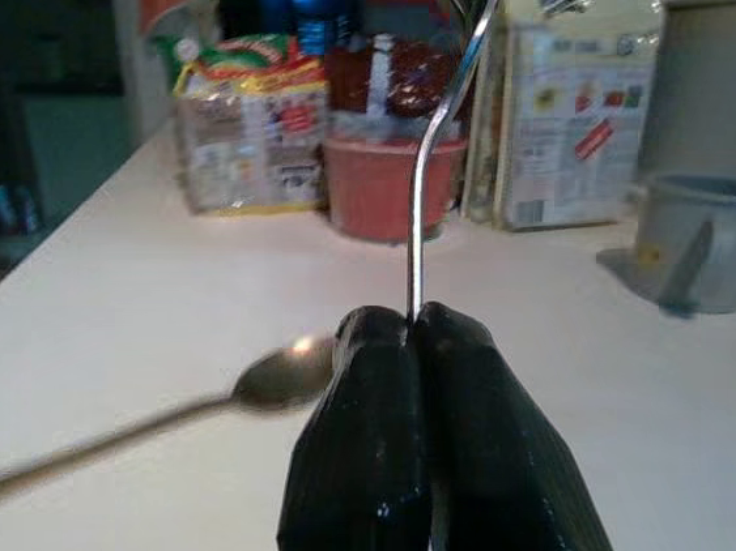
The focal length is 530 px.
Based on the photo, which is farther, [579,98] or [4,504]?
[579,98]

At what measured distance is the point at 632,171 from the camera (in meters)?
0.503

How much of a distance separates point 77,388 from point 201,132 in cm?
29.3

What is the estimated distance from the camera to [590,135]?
1.563 feet

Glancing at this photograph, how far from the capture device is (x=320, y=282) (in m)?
0.378

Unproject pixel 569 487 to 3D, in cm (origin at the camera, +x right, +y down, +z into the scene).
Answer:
(2.3, 2.4, 6.1)

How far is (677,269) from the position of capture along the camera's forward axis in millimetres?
344

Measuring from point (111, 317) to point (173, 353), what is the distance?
0.209 feet

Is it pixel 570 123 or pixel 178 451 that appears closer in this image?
pixel 178 451

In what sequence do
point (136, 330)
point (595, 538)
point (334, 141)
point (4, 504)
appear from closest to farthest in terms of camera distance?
point (595, 538)
point (4, 504)
point (136, 330)
point (334, 141)

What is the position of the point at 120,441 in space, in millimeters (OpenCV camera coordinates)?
(-100, 68, 215)

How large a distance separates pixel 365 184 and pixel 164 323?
19.9 centimetres

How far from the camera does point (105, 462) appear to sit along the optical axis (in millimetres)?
205

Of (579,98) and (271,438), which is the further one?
(579,98)

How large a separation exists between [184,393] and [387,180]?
0.804ft

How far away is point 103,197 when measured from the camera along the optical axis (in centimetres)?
55.1

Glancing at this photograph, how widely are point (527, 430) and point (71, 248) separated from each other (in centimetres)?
43.4

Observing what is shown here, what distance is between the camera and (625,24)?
0.467m

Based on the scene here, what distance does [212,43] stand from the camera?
559 mm

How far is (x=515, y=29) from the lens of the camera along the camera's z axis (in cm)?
43.9

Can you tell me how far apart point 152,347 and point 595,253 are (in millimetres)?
356

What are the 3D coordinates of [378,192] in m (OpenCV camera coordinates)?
(0.008, -0.067, 0.435)

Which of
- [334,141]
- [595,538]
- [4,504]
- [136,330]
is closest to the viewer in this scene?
[595,538]
